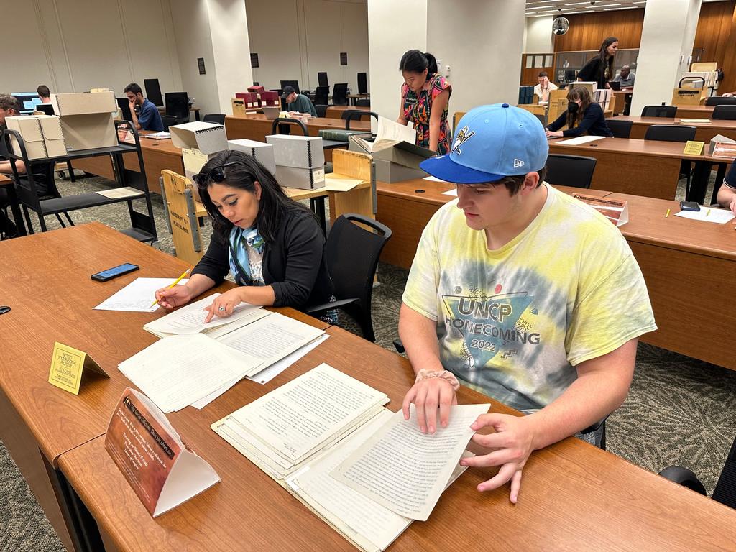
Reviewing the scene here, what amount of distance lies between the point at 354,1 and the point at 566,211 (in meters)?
13.2

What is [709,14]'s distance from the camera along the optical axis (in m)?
12.9

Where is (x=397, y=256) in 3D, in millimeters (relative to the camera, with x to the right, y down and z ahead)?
(199, -132, 3285)

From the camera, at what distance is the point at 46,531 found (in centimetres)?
163

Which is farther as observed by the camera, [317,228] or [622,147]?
[622,147]

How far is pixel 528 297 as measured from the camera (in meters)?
1.07

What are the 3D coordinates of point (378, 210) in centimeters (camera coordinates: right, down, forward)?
(7, -43, 325)

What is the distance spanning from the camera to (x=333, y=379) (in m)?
1.14

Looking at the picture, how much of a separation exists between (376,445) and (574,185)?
256cm

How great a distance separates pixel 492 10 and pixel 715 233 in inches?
209

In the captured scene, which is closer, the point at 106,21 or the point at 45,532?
the point at 45,532

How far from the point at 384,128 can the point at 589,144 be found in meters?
2.28

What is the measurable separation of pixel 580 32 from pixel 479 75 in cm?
1138

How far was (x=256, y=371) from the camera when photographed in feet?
3.87

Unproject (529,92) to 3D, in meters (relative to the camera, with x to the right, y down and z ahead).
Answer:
(2.83, -3.22, 8.65)

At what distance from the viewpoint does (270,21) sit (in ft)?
36.7

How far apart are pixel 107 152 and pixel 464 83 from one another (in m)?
4.44

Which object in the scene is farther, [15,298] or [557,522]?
[15,298]

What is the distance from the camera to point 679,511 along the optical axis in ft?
2.53

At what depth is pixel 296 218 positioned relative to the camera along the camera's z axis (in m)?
1.71

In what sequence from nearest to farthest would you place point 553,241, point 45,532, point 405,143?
point 553,241
point 45,532
point 405,143

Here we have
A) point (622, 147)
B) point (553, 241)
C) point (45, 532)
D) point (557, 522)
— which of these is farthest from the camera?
point (622, 147)

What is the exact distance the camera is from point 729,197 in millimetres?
2480
